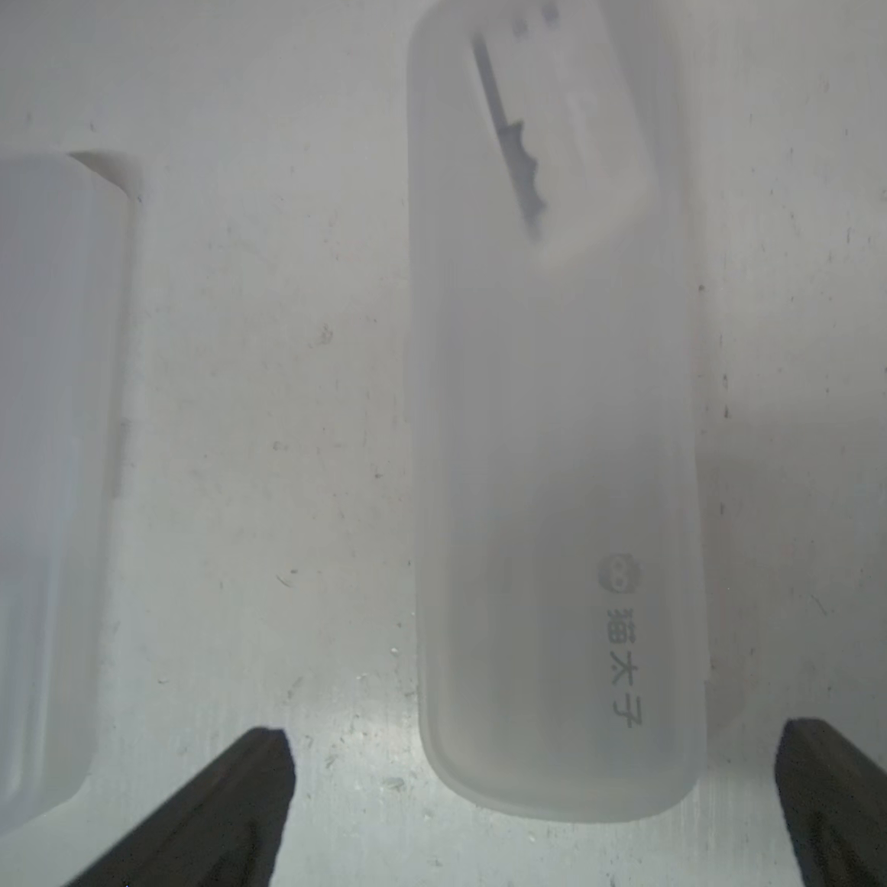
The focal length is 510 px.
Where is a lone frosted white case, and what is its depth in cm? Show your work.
Location: (555, 448)
Endpoints: (409, 401), (694, 393)
Span in the image = sqrt((694 - 409)^2 + (401 - 393)^2) = 285 px
Real span: about 8.3 cm
Depth = focal length * real span / span in the image = 510 * 8.3 / 285 = 14.9 cm
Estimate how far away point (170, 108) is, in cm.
19.0
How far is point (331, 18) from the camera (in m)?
0.18
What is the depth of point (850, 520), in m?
0.13
